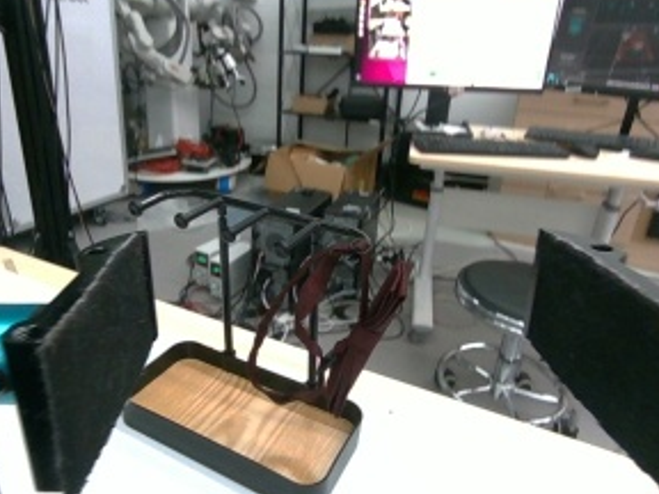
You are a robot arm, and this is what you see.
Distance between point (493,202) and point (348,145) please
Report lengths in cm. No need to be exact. I get 169 cm.
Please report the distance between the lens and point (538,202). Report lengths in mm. Maybe 1875 mm.
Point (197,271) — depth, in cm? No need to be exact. Estimated at 196 cm.
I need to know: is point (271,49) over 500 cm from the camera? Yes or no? no
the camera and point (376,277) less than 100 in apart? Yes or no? yes
